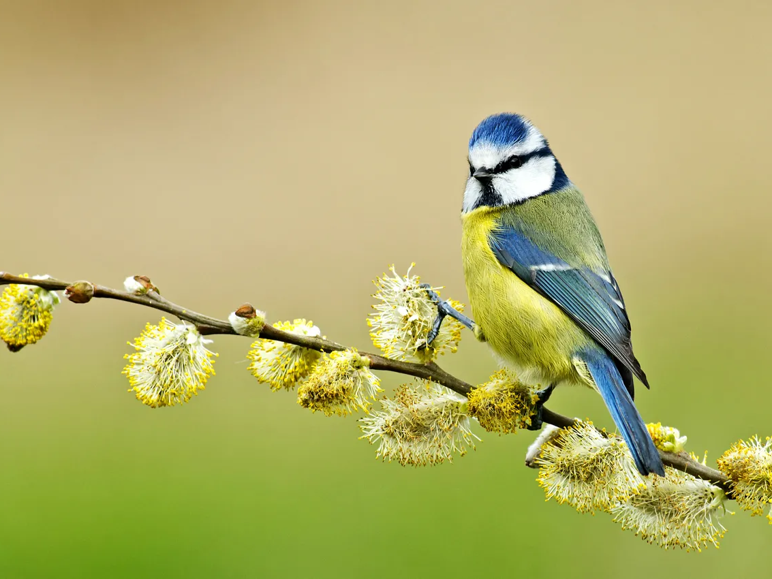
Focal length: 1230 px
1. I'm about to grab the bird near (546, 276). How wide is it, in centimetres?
3.9 centimetres
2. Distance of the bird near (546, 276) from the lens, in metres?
0.326 metres
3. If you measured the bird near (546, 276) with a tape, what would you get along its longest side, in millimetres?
103 millimetres
